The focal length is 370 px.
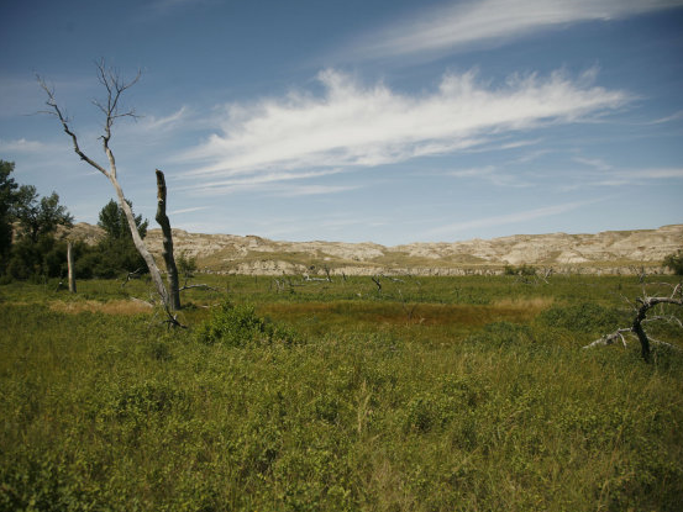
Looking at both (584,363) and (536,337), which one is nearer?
(584,363)

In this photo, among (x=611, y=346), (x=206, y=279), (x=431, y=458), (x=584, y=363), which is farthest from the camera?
(x=206, y=279)

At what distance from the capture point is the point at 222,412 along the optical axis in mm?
5299

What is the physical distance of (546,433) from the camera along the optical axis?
17.8 feet

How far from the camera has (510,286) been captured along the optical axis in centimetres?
4608

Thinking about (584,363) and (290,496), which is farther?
(584,363)

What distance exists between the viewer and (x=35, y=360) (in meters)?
7.62

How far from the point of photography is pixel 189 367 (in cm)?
776

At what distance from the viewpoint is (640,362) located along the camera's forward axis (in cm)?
1005

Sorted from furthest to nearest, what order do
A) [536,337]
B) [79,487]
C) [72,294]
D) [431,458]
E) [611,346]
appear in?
[72,294] → [536,337] → [611,346] → [431,458] → [79,487]

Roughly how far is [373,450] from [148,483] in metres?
2.58

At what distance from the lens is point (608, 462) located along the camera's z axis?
4.55 metres

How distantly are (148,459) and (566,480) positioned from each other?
4.78 meters

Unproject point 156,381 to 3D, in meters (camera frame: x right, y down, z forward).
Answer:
(-3.21, 2.18, 6.23)

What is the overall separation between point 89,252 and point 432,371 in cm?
6352

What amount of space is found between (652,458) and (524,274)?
74544mm

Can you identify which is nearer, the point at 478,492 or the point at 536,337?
the point at 478,492

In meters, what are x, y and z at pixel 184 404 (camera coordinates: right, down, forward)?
(-2.47, 2.34, 5.69)

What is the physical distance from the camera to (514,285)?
4836 cm

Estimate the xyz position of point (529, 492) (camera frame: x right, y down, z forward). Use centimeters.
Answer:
(195, 248, 392)

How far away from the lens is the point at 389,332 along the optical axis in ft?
58.1

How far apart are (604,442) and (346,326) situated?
49.9ft

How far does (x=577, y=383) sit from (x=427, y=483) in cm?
518
